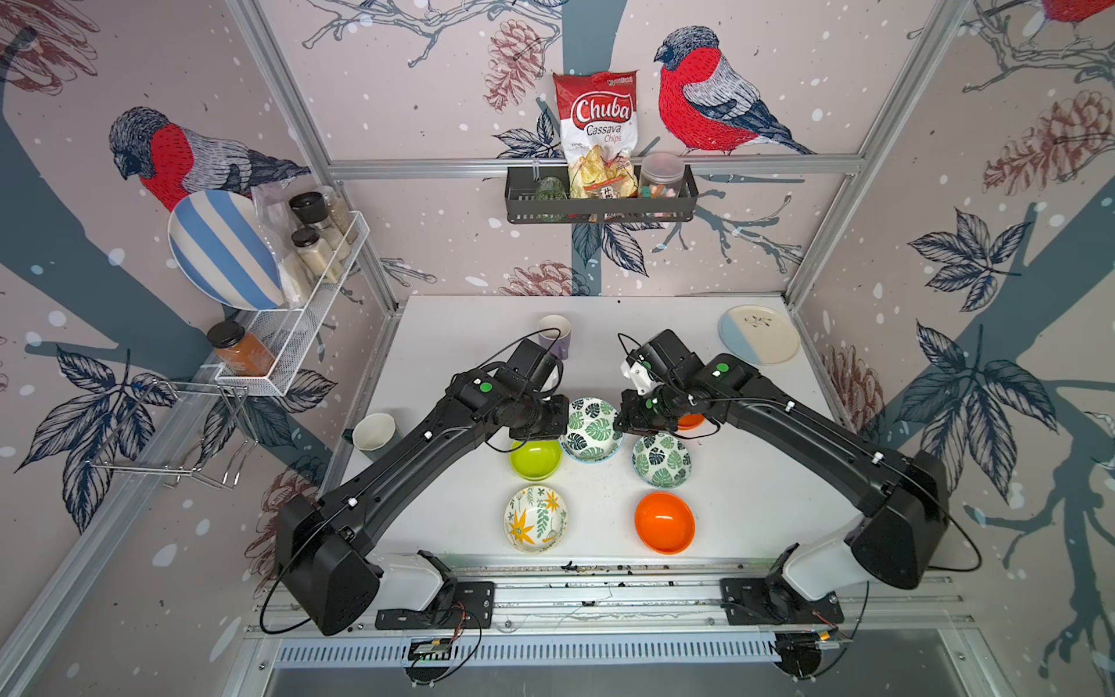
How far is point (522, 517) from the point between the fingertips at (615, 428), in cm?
26.7
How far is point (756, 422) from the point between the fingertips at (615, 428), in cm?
29.9
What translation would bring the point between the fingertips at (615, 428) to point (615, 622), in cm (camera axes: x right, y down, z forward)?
-0.3, 33.0, -3.7
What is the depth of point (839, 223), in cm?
104.7
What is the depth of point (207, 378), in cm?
62.7
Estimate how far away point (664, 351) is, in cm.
60.5
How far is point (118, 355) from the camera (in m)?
0.549
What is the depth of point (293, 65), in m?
0.794
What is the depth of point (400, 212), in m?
1.056
